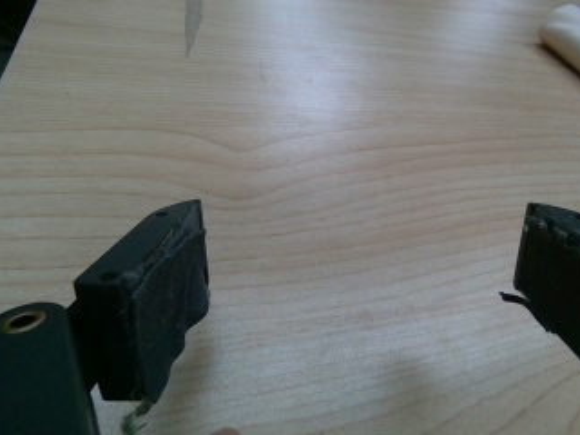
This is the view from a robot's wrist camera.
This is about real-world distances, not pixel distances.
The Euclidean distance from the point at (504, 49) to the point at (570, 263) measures 22.6 cm.
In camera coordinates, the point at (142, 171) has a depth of 14.5 cm.
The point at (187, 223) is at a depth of 8.5 cm.
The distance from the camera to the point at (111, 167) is 14.4 cm.
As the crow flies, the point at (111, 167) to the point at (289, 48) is 11.6 cm.
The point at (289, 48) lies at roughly 20.9 cm from the camera.
